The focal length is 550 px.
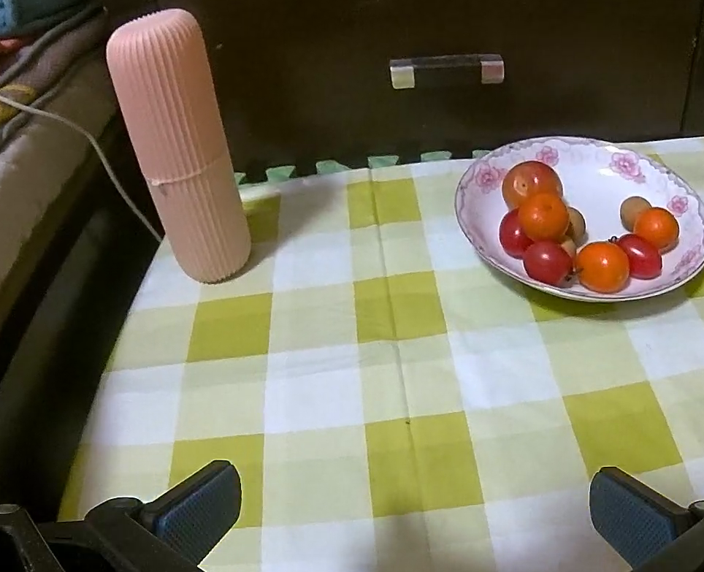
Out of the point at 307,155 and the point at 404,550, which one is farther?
the point at 307,155

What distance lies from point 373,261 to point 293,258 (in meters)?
0.06

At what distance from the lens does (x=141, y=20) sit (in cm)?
27.8

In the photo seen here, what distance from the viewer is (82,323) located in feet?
1.18

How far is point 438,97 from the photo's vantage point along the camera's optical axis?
1.441 ft

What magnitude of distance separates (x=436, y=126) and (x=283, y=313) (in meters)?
0.22

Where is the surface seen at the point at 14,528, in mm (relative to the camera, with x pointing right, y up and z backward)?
(-61, -40, -75)

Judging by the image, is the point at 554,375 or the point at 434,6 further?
the point at 434,6

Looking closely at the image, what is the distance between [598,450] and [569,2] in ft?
1.12

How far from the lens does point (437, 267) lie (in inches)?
14.55

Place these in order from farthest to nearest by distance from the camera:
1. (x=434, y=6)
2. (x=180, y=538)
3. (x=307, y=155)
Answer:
(x=307, y=155), (x=434, y=6), (x=180, y=538)

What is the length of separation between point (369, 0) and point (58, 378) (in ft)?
1.15

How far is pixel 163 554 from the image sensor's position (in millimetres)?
77

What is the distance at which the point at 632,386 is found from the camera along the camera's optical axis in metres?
0.28

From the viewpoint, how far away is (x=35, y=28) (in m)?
0.35

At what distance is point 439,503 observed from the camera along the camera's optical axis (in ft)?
0.82

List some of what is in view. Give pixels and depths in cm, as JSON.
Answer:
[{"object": "dark wooden cabinet", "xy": [458, 20], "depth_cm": 39.3}, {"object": "tall pink ribbed cylinder", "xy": [175, 143], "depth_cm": 30.7}]

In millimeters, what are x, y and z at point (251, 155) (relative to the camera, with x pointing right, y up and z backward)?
(-92, 118, -482)
